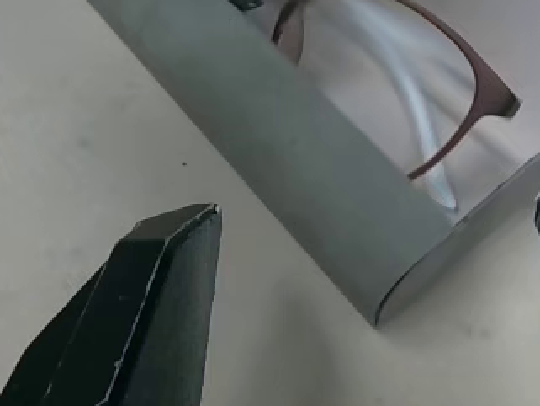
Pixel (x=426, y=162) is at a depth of 18 centimeters.
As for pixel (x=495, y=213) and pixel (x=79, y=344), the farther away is pixel (x=495, y=213).
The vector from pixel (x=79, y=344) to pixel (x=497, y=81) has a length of 16 centimeters.
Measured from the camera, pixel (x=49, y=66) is 17 centimeters away.
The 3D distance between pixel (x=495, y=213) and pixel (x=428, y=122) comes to 4 centimeters.
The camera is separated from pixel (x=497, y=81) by 19 centimeters.
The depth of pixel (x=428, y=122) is 18 centimeters.
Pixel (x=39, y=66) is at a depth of 17 centimeters.
